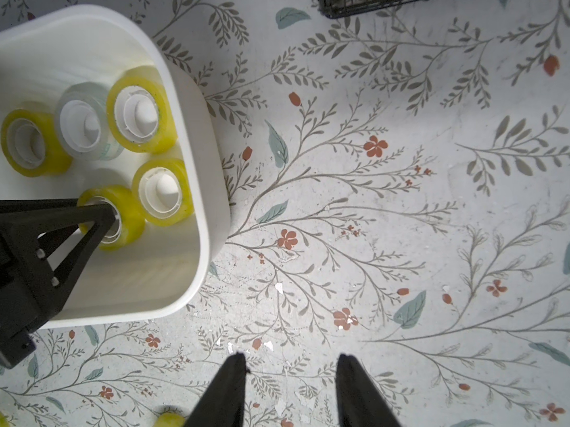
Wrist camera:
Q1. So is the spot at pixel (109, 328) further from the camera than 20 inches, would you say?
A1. Nope.

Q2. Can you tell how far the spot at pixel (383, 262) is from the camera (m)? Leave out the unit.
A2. 0.203

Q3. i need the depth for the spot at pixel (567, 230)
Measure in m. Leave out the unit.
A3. 0.173

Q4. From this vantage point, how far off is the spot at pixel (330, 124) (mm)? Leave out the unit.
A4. 191

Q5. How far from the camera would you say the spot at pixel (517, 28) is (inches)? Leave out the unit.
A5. 6.2

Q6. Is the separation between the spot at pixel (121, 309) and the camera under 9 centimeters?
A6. Nope.

